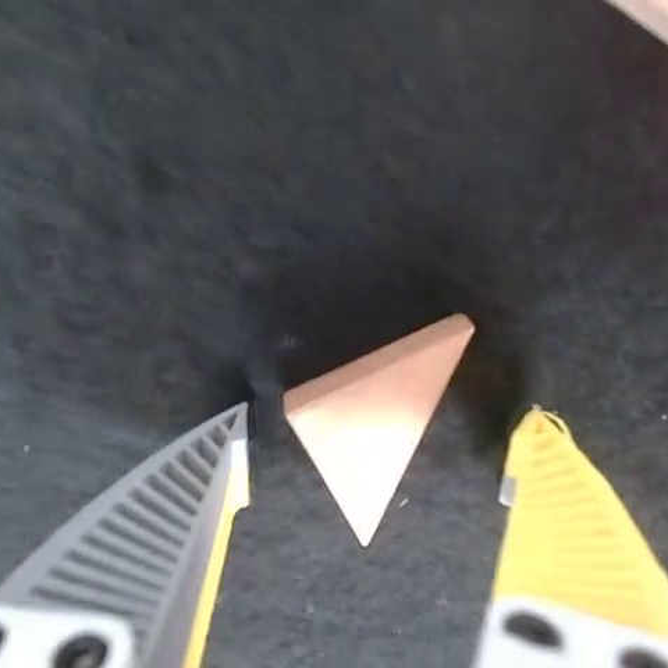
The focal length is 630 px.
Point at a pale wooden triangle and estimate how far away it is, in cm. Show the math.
Location: (375, 414)
Edges: (311, 380), (422, 435)
Size in pixels = √((422 - 311)² + (435 - 380)²) = 124 px
True size ≈ 2.4 cm
Depth = focal length × true size / size in pixels = 630 × 2.4 / 124 = 12.2 cm
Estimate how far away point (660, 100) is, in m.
0.09
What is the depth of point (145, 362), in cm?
10.7
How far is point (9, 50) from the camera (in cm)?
8.8
